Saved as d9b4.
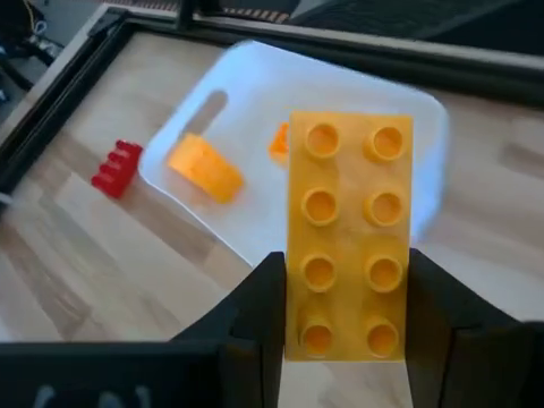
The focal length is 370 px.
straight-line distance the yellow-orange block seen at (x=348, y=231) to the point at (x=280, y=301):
2.4 cm.
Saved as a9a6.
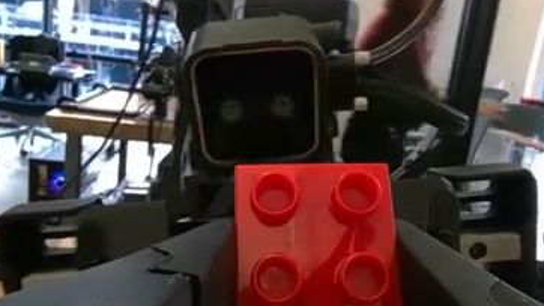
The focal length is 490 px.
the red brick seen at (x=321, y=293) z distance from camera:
8.8 cm.
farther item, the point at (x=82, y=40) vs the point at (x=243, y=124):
The point at (x=82, y=40).
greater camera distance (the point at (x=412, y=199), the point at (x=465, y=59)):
The point at (x=465, y=59).
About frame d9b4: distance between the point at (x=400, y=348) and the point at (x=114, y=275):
33.9 cm.
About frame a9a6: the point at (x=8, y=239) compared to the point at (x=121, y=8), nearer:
The point at (x=8, y=239).
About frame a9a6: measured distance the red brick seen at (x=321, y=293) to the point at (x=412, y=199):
7.7 cm.
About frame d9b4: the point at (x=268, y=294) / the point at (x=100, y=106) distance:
53.2 cm.
